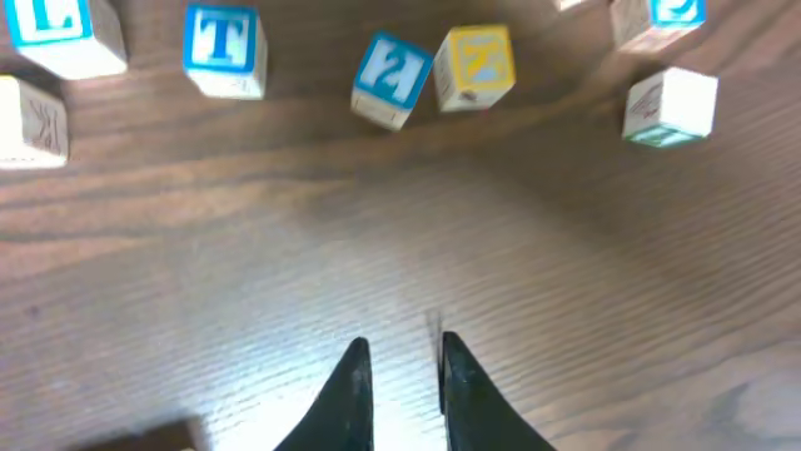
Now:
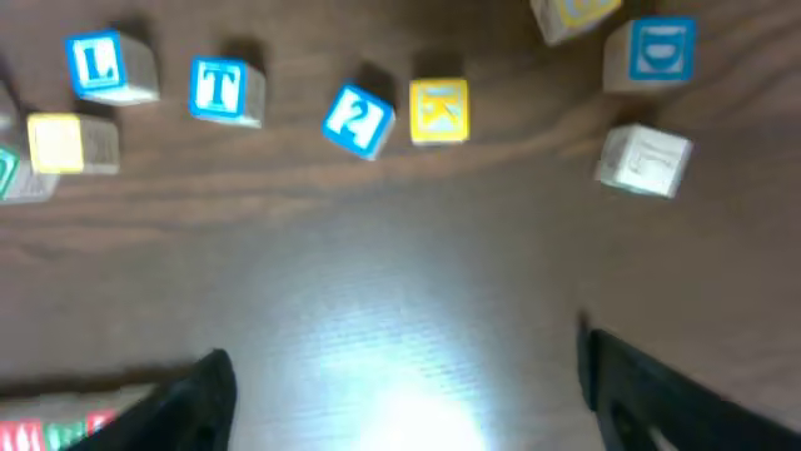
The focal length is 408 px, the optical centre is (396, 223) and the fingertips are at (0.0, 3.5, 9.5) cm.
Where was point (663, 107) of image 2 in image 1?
[670, 63]
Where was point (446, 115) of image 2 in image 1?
[489, 64]
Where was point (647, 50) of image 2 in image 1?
out of view
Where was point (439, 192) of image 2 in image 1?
[477, 160]
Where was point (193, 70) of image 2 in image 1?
[187, 20]
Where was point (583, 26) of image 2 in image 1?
out of view
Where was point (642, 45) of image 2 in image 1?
out of view
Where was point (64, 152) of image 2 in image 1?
out of view
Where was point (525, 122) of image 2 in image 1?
[550, 83]
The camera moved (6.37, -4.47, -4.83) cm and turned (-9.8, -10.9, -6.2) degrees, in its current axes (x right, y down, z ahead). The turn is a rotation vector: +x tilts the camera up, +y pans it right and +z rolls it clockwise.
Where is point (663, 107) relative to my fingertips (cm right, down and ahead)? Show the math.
In image 1: (670, 63)
Lens distortion: small
Corrected for the turn = (670, 63) rotated by (9.8, 10.9, 6.2) degrees = (862, -19)
Shift in x = 862 - 663 = 199 px
Pixels from centre = 862 - 396 = 466 px
Depth = (focal length · move right - pixels from centre · move ahead) / shift = (408 · 6.37 - 466 · (-4.83)) / 199 = (2598.96 - (-2250.78)) / 199 = 4849.74 / 199 = 24.4 cm
Right of the camera ≈ 16.2 cm
Down from the camera ≈ -7.1 cm
Offset = (right, down, depth) - fingertips = (16.2, -7.1, 24.4) - (0.0, 3.5, 9.5) = (16.2, -10.6, 14.9) cm
Between the fingers? no
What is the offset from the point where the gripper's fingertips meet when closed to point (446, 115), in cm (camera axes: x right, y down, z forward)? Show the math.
In image 1: (489, 64)
Lens distortion: small
Corrected for the turn = (489, 64) rotated by (9.8, 10.9, 6.2) degrees = (613, -21)
Shift in x = 613 - 446 = 167 px
Pixels from centre = 613 - 396 = 217 px
Depth = (focal length · move right - pixels from centre · move ahead) / shift = (408 · 6.37 - 217 · (-4.83)) / 167 = (2598.96 - (-1048.11)) / 167 = 3647.07 / 167 = 21.8 cm
Right of the camera = (x - centre x) · depth / focal length = (446 - 396) · 21.8 / 408 = 2.7 cm
Down from the camera = (y - centre y) · depth / focal length = (115 - 223) · 21.8 / 408 = -5.8 cm
Offset = (right, down, depth) - fingertips = (2.7, -5.8, 21.8) - (0.0, 3.5, 9.5) = (2.7, -9.3, 12.3) cm
Between the fingers? no
